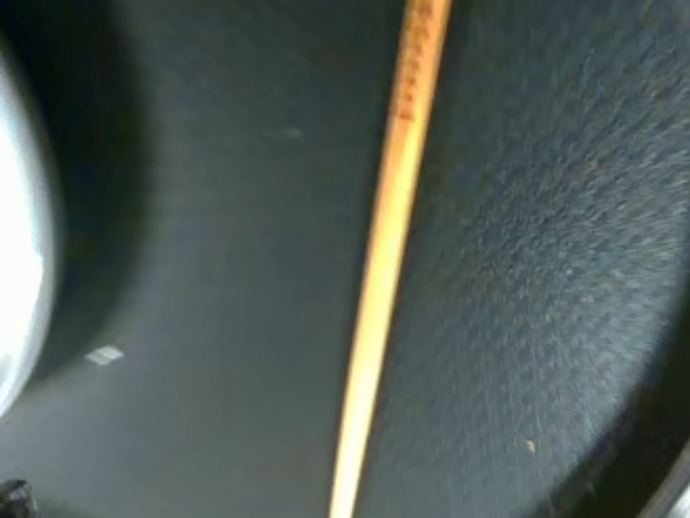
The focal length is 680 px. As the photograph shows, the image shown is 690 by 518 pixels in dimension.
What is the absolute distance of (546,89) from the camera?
0.496ft

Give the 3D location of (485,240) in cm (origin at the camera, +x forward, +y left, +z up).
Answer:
(16.7, -3.5, 0.5)

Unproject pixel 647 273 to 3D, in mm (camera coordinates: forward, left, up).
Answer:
(162, -73, -4)

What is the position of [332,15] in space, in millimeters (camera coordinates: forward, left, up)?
(154, 3, 55)

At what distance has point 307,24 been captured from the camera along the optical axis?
0.509ft

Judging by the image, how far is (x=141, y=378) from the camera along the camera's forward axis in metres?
0.201

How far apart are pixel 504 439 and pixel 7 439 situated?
0.513ft

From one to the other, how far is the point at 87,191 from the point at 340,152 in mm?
69

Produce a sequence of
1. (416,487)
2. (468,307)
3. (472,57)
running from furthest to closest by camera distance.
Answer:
(416,487)
(468,307)
(472,57)

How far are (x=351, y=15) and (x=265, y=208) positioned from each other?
0.169 feet

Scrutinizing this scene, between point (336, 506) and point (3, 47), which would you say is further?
point (336, 506)

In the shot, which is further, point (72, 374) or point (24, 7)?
point (72, 374)

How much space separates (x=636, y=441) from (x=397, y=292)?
0.246 feet

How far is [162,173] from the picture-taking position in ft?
0.575

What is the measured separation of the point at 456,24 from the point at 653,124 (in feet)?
0.161

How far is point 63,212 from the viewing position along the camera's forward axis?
0.185 meters

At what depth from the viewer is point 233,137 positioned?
0.168 metres

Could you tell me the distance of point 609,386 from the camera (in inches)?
6.87

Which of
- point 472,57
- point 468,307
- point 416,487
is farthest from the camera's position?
point 416,487

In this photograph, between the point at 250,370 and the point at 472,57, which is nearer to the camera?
the point at 472,57

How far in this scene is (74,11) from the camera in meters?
0.164

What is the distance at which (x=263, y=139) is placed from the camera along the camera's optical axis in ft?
0.549
